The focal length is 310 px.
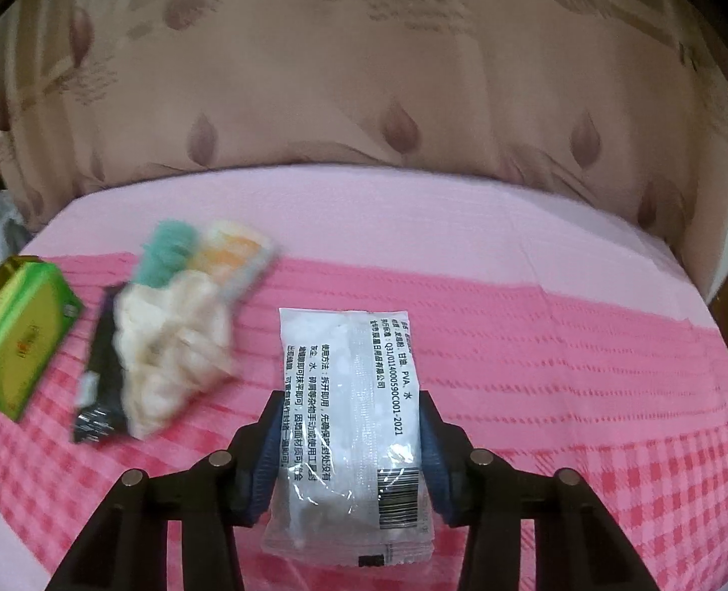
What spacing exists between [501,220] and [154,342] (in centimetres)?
32.5

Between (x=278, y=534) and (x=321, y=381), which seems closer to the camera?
(x=278, y=534)

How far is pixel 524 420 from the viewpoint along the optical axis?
15.0cm

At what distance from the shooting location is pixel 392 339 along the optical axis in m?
0.124

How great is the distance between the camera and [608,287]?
23.8cm

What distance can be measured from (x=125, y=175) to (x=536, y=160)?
673 mm

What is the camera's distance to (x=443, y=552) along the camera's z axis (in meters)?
0.101

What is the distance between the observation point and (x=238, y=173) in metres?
0.394

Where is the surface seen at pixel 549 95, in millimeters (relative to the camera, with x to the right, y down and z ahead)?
(235, -259, 278)

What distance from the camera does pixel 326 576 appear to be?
92 millimetres

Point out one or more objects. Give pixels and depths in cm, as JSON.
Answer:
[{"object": "white packet", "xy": [352, 421], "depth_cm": 10.1}, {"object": "bench", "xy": [528, 330], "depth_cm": 19.7}, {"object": "brown leaf-print curtain", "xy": [352, 105], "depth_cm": 33.2}]

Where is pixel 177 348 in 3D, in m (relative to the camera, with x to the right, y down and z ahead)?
(-0.096, 0.026, 0.138)

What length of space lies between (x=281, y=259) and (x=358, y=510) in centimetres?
20.7

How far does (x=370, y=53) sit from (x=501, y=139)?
0.189 metres

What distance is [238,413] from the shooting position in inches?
6.00

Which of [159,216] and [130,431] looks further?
[159,216]

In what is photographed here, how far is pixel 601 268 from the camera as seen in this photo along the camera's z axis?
0.848 ft

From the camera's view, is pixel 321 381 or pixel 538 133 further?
pixel 538 133
